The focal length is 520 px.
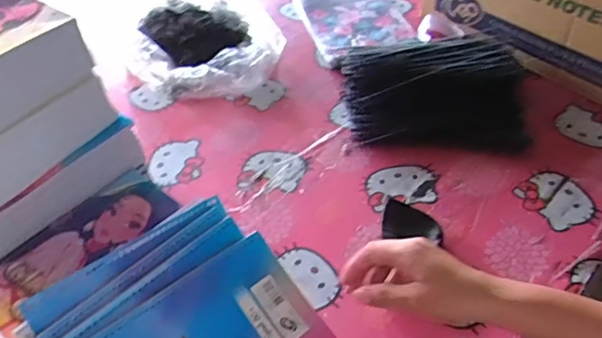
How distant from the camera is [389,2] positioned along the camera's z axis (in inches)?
36.53

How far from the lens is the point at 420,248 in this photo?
434 mm

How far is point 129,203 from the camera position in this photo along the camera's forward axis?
552 millimetres

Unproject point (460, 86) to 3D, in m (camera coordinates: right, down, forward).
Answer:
(0.208, -0.107, 0.680)

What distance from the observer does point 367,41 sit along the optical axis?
83.9 cm

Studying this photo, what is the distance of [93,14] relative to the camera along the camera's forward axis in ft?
7.00

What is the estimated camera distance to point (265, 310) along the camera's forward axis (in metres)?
0.49

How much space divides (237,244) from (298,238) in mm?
99

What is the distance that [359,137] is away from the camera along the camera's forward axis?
0.67m

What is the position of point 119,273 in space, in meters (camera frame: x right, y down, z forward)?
(-0.161, 0.093, 0.465)

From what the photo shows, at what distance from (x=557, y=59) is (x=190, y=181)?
517 mm

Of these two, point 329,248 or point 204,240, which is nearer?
point 204,240

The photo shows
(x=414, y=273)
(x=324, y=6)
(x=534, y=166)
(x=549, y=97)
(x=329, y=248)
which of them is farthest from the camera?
(x=324, y=6)

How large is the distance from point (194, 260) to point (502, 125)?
1.372 ft

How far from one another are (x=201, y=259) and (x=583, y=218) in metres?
0.41

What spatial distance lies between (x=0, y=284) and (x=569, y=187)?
2.000 ft

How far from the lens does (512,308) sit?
406mm

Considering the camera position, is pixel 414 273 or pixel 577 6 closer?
pixel 414 273

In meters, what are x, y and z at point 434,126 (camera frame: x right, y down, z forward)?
(0.171, -0.054, 0.671)

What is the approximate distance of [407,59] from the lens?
695 mm

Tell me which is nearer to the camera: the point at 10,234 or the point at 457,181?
the point at 10,234

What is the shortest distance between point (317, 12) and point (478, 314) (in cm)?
63.8

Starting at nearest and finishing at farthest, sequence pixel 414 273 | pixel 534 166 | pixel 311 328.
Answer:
1. pixel 414 273
2. pixel 311 328
3. pixel 534 166
